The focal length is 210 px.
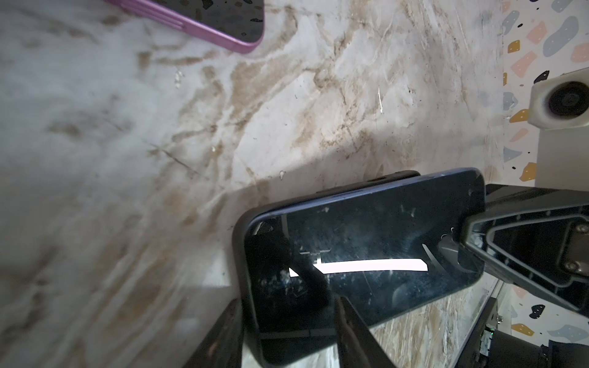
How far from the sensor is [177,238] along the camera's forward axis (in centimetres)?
8.2

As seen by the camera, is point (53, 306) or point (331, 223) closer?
point (53, 306)

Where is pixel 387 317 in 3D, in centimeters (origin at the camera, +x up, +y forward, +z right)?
(-6.7, 12.0, 5.7)

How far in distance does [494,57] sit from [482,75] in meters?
0.100

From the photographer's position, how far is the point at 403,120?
0.187 metres

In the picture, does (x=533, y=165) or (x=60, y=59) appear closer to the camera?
(x=60, y=59)

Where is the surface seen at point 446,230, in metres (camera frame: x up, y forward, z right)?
(-0.021, 0.127, 0.097)

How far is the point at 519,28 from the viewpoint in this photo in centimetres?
45.4

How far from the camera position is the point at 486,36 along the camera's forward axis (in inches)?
13.79

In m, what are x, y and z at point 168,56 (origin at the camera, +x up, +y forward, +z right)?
(0.049, 0.079, -0.047)

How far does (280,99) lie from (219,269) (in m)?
0.084

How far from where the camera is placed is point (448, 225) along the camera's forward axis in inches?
5.01

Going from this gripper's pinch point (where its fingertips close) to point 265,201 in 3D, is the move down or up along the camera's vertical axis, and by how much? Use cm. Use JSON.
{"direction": "up", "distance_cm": 4.7}

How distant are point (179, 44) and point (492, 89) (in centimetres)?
53.1

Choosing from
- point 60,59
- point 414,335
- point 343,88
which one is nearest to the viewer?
point 60,59

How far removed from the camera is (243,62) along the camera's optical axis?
9.7cm

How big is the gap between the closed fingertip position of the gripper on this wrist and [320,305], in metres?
0.018

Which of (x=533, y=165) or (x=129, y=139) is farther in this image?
(x=533, y=165)

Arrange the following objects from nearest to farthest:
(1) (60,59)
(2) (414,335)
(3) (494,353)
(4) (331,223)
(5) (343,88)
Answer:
(1) (60,59), (4) (331,223), (5) (343,88), (2) (414,335), (3) (494,353)

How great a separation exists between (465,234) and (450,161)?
0.572 ft

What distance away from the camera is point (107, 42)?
0.069 meters

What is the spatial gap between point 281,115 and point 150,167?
0.065 metres

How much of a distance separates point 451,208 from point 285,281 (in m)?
0.109

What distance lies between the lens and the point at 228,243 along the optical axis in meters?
0.094

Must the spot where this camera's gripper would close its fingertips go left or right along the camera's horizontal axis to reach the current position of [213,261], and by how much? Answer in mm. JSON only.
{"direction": "left", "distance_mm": 33}

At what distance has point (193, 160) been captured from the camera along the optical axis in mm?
85

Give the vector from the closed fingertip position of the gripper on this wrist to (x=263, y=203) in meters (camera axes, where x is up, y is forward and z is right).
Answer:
(0.046, 0.011, -0.013)
